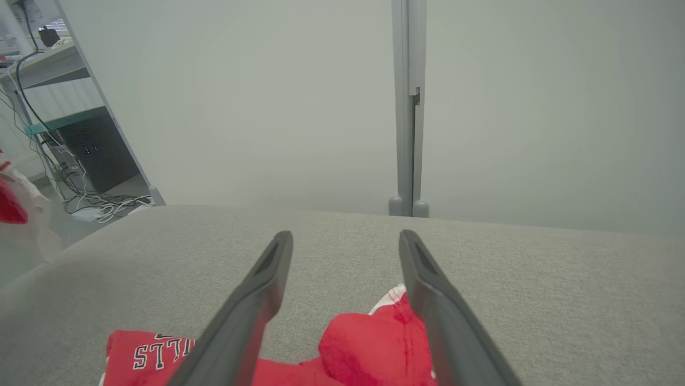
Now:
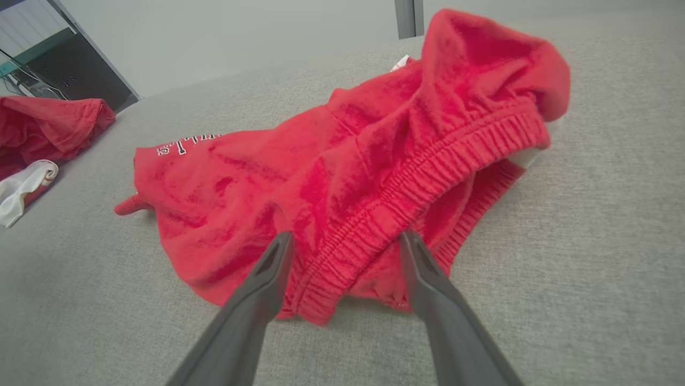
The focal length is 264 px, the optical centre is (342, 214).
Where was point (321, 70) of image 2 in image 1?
[323, 246]
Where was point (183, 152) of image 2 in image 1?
[160, 367]
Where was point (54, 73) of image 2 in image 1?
[81, 139]
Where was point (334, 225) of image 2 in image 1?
out of view
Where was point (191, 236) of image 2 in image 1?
out of view
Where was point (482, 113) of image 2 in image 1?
out of view
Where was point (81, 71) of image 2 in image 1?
[107, 141]
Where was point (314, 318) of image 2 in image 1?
out of view
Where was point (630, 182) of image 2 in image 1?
out of view
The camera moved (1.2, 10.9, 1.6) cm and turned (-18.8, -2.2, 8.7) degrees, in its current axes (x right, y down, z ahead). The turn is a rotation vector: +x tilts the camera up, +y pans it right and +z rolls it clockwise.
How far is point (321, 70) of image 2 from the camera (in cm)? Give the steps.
Match in image 1: (323, 246)
Lens distortion: small
Corrected for the turn = (323, 246) rotated by (18.8, 2.2, -8.7) degrees = (331, 161)
Shift in y = 161 - 70 = 91 px
Pixels from centre = 161 - 214 = -53 px
Depth = (focal length · move down - pixels from centre · move ahead) / shift = (264 · 10.9 - (-53) · 1.6) / 91 = (2877.6 - (-84.8)) / 91 = 2962.4 / 91 = 32.6 cm
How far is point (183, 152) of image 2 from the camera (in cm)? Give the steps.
Match in image 1: (160, 367)
Lens distortion: small
Corrected for the turn = (160, 367) rotated by (18.8, 2.2, -8.7) degrees = (212, 285)
Shift in y = 285 - 152 = 133 px
Pixels from centre = 285 - 214 = 71 px
Depth = (focal length · move down - pixels from centre · move ahead) / shift = (264 · 10.9 - 71 · 1.6) / 133 = (2877.6 - 113.6) / 133 = 2764 / 133 = 20.8 cm
